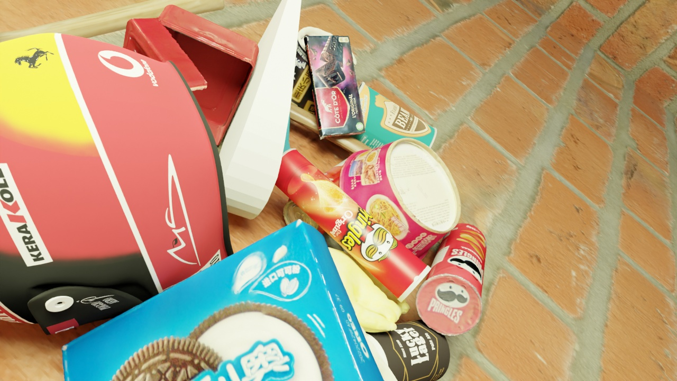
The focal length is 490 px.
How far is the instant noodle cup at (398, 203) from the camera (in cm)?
65.8
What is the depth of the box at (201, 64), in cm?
60.8
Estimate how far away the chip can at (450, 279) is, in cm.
64.5
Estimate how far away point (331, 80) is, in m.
0.717
